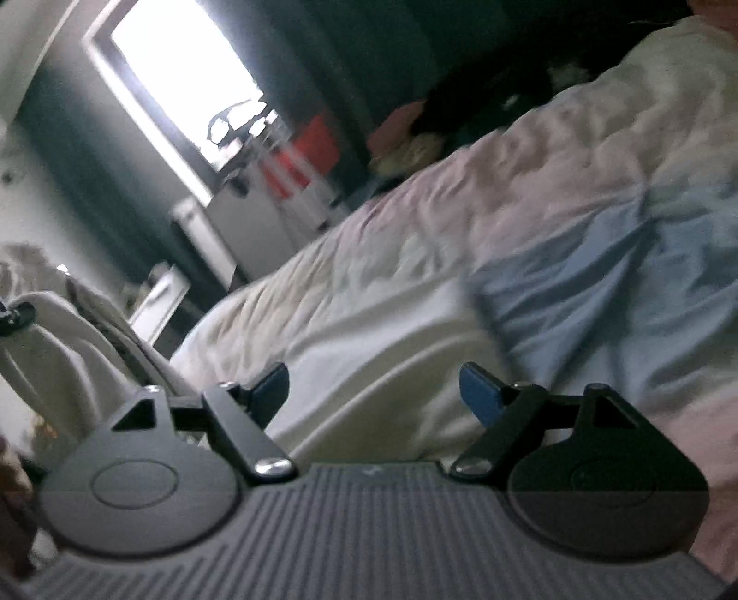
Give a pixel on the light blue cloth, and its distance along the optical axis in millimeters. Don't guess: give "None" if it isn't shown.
(600, 296), 208mm

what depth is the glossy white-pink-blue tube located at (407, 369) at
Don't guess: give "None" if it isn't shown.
None

